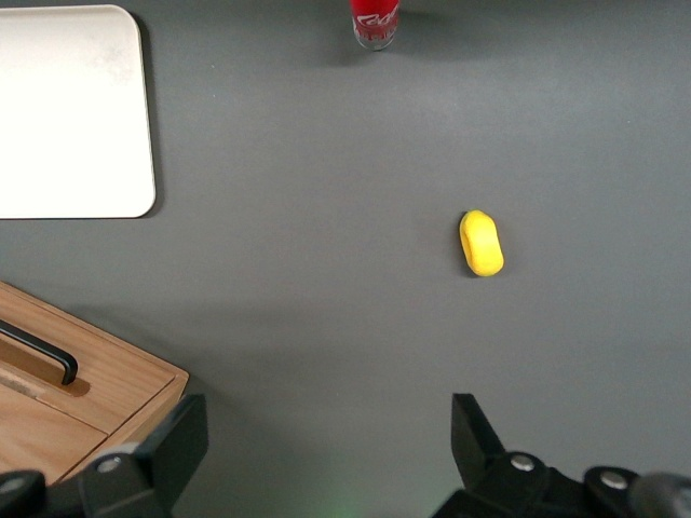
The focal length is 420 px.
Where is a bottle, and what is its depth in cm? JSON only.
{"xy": [375, 16], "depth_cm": 41.4}
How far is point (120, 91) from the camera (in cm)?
53.9
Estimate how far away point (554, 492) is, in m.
0.091
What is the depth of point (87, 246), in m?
0.580
